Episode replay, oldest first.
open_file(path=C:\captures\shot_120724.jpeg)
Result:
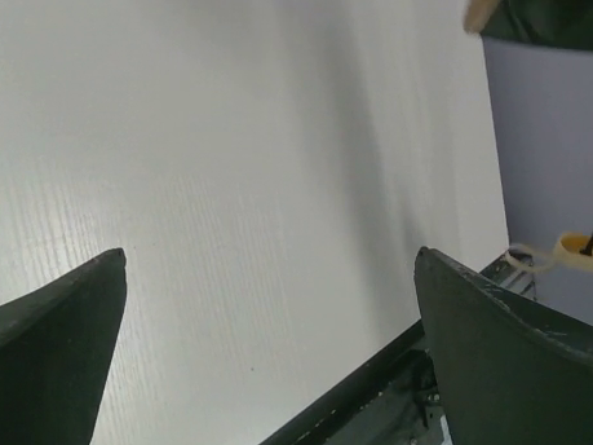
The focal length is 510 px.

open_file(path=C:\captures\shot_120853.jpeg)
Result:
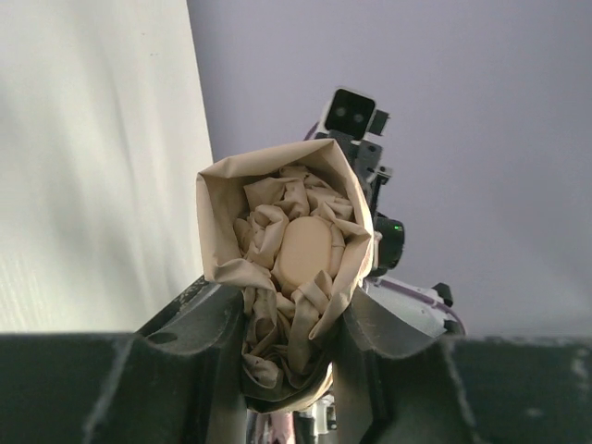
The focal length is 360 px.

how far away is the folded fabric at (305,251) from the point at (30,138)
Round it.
~35 cm
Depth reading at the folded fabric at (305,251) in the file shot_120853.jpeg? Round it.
Its depth is about 11 cm.
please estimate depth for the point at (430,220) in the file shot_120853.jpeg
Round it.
It's about 80 cm away.
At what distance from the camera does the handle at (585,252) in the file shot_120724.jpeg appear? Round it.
Close to 48 cm.
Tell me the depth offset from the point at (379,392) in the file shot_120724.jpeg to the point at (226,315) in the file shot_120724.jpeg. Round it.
Just about -15 cm.
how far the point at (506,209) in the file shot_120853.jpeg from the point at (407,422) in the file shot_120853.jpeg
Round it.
Roughly 86 cm in a straight line.
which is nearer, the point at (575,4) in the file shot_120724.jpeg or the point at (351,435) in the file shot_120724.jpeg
The point at (575,4) in the file shot_120724.jpeg is in front.
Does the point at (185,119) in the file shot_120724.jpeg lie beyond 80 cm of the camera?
No.
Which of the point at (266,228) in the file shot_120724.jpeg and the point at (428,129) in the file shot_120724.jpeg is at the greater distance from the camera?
The point at (428,129) in the file shot_120724.jpeg is more distant.
